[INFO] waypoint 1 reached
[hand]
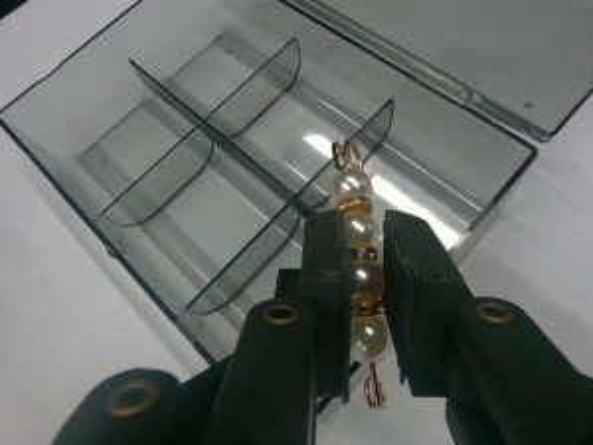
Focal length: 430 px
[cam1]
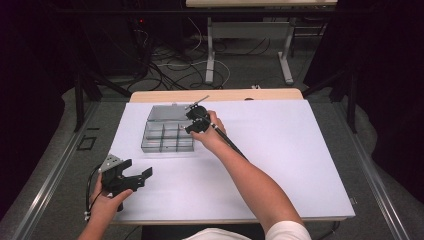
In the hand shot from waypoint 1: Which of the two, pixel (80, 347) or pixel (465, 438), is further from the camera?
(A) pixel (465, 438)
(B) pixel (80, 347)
(B)
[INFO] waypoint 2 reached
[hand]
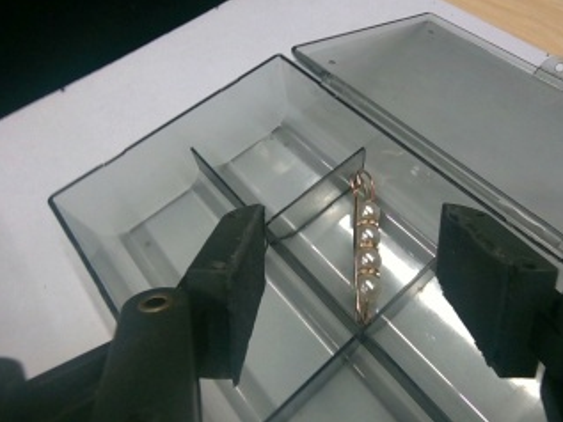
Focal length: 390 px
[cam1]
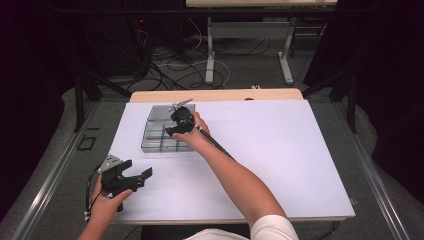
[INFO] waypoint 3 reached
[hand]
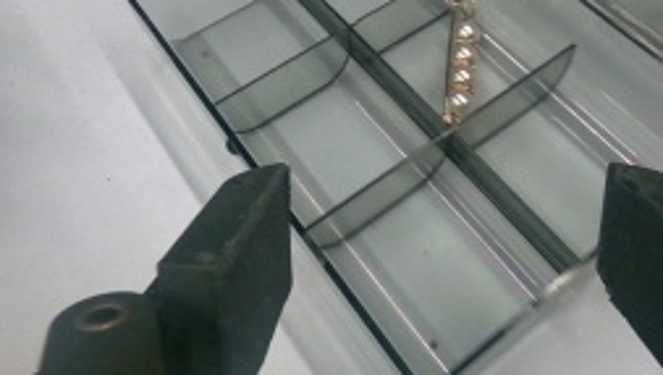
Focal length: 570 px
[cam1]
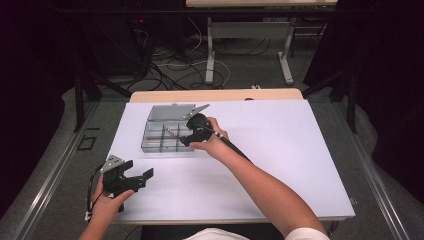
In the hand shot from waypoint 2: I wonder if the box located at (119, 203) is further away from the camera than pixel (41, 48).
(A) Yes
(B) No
(B)
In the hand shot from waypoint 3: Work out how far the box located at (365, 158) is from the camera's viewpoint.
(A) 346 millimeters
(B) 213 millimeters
(B)
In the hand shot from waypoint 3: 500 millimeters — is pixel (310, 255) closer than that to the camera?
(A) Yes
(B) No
(A)
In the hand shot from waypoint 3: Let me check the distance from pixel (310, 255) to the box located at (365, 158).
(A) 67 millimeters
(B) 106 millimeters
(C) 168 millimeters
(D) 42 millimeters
(D)
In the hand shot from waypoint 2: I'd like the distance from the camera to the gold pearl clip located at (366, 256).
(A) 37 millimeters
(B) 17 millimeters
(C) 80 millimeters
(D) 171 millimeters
(D)
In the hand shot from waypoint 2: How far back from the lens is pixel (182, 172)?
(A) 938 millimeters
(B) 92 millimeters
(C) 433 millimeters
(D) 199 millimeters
(D)
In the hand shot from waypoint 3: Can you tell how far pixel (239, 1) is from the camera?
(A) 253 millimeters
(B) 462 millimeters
(A)
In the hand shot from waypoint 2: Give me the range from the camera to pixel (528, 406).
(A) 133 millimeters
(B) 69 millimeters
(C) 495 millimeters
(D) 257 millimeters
(A)
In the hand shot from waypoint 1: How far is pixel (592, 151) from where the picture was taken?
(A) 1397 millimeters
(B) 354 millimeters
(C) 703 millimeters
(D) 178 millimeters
(D)
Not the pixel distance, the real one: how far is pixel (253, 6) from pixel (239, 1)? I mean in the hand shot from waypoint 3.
6 millimeters.
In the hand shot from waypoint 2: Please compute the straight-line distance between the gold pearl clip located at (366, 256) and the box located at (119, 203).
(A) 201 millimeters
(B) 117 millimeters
(B)
